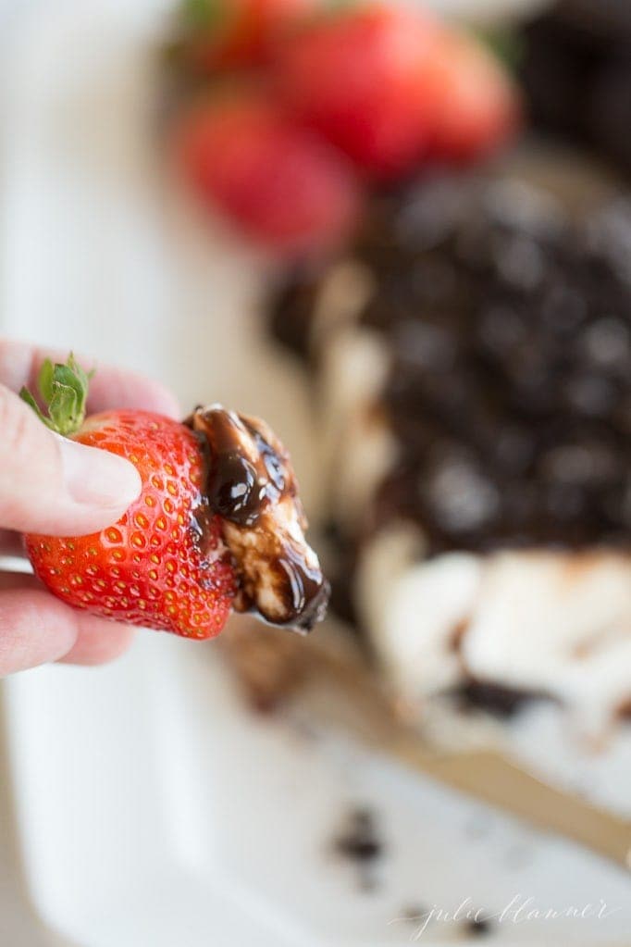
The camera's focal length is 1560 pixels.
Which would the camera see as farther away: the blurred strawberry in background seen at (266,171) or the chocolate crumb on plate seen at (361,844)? blurred strawberry in background
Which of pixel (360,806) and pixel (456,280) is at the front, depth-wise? pixel (360,806)
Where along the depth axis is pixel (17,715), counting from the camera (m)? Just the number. 0.230
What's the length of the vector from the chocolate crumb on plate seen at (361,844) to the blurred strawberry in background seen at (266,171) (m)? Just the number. 0.156
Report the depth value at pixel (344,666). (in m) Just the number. 0.251
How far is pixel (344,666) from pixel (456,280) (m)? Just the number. 0.075
